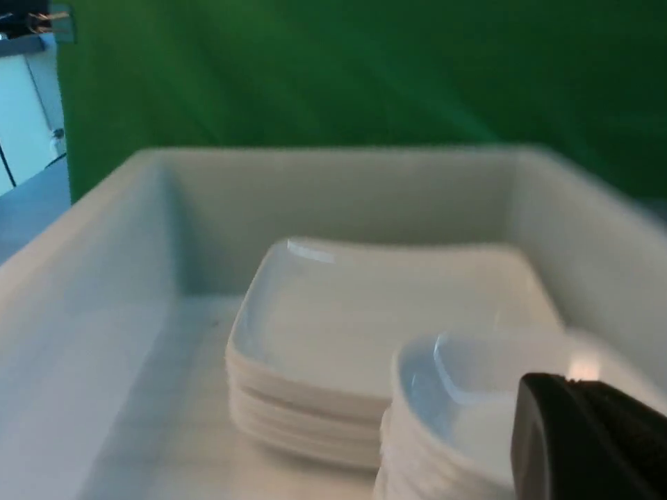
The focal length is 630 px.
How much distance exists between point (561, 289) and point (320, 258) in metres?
0.197

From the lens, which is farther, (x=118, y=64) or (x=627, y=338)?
(x=118, y=64)

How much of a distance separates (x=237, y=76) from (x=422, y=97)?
0.589ft

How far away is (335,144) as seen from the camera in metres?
0.629

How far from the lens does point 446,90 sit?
61.1cm

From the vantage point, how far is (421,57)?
59.9 cm

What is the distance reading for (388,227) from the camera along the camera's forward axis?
0.618 meters

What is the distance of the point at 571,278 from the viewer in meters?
0.493

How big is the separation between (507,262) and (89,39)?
432mm

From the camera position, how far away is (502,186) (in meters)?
0.606

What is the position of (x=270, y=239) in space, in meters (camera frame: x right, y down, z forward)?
(-0.062, -0.011, 0.621)

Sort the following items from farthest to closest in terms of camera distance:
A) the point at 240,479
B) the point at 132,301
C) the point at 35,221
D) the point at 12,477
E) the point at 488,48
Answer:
the point at 35,221 > the point at 488,48 > the point at 132,301 > the point at 240,479 > the point at 12,477

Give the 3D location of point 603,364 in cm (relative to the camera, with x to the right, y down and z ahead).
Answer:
(12.9, 5.5, 30.1)

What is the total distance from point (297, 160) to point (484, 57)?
203 mm

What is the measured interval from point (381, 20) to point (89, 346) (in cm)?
38.7

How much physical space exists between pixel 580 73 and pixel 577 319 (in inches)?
10.38

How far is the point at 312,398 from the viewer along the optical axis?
0.376 m

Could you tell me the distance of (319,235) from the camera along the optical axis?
0.619 metres

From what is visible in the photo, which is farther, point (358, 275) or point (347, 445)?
point (358, 275)

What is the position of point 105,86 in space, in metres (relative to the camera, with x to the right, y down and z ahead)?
(-0.218, -0.157, 0.606)

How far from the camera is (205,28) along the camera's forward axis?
58.6 cm

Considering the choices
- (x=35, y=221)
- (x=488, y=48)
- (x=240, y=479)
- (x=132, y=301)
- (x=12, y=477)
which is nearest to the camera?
(x=12, y=477)

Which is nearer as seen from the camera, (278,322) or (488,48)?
(278,322)
